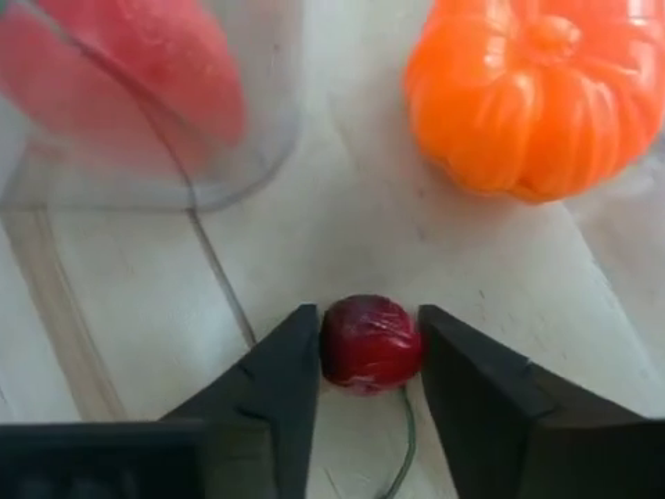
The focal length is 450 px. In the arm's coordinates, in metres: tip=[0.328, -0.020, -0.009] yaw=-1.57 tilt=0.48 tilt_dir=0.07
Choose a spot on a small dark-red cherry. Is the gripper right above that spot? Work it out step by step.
Small dark-red cherry: at (370, 344)
Going straight down, the gripper lands at: (381, 326)
Error right in the picture ≈ -0.004 m
Error up in the picture ≈ -0.003 m
Picture right, in the arm's axes = (cos(yaw), sin(yaw)) = (cos(-1.57), sin(-1.57)) = (0.001, -1.000)
Picture up, in the arm's axes = (-sin(yaw), cos(yaw)) = (1.000, 0.001)
Move = error right * picture right + error up * picture up = -0.004 * (0.001, -1.000) + (-0.003) * (1.000, 0.001) = (-0.003, 0.004) m
New position = tip + move = (0.328, -0.020) + (-0.003, 0.004) = (0.325, -0.016) m
Distance to move = sqrt((-0.003)^2 + 0.004^2) = 0.005 m
Lined up (within 0.02 m)? 0.005 < 0.02, so yes
